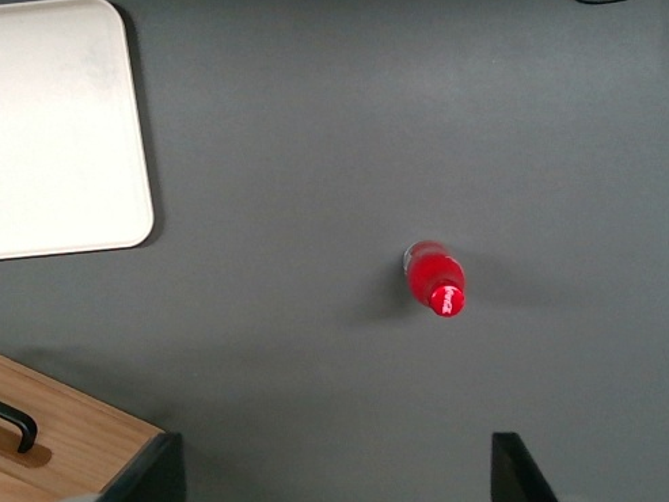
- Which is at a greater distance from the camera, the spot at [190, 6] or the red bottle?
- the spot at [190, 6]
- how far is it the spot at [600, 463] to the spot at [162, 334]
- about 21.8 in
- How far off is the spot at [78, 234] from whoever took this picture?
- about 24.1 in
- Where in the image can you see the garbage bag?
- not found
